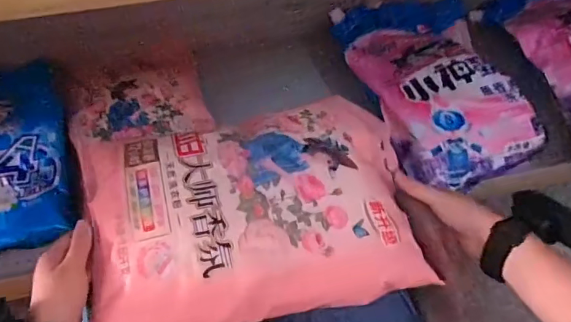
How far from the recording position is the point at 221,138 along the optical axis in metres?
0.496

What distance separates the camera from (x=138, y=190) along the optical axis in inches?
17.19

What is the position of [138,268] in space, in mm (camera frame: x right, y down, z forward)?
(-132, 95, 399)

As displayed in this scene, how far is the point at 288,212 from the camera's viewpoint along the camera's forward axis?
1.468ft

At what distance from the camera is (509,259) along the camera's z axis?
0.476 metres

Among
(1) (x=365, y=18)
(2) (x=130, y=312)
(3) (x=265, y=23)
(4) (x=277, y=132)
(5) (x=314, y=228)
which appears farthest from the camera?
(1) (x=365, y=18)

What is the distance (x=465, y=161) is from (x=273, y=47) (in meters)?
0.379

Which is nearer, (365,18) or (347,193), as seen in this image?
(347,193)

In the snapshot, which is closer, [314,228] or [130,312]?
[130,312]

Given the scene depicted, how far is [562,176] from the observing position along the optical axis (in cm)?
85.9

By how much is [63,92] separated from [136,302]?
0.477m

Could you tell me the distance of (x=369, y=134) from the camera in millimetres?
559

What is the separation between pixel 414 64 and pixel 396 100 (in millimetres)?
110

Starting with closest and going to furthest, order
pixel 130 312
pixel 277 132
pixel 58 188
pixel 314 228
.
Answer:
pixel 130 312
pixel 314 228
pixel 277 132
pixel 58 188

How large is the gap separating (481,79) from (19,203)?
2.605 feet

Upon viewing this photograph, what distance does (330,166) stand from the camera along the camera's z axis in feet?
1.605

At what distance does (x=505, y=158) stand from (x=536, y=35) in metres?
0.263

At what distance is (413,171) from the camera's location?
780 millimetres

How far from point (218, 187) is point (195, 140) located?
75 mm

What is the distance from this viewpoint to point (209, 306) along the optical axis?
0.404 m

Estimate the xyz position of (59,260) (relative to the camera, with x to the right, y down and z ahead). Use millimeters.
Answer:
(-207, 92, 400)

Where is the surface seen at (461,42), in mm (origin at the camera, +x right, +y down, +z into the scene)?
(344, -239, 963)

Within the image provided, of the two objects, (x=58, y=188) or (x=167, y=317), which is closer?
(x=167, y=317)
